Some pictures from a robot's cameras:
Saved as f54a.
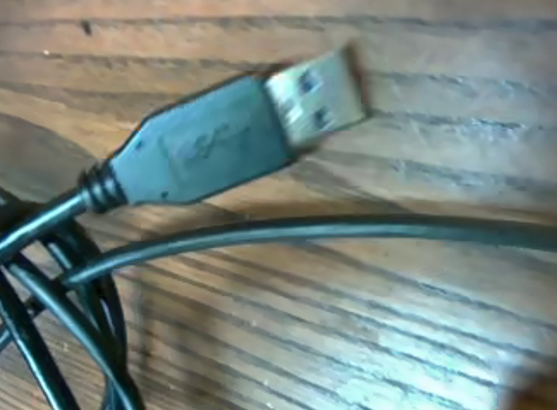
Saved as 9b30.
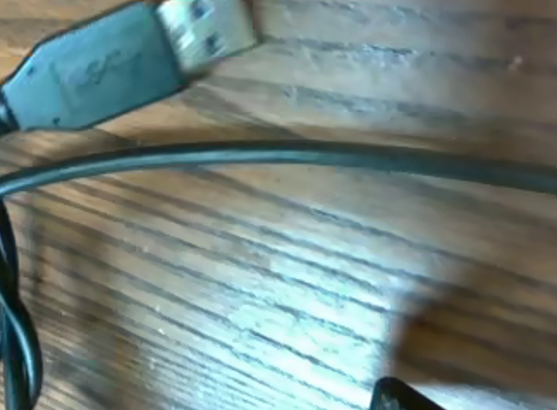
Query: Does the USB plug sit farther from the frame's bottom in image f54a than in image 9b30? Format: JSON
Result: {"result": "no"}
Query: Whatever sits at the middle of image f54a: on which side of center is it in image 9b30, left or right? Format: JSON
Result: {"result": "left"}
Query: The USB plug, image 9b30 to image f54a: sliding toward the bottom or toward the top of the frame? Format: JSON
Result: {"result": "toward the bottom"}
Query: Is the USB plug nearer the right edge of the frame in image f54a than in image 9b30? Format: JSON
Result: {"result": "yes"}
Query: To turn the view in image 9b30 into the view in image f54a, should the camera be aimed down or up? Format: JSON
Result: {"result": "up"}
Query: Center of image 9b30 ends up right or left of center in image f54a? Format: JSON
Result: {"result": "right"}
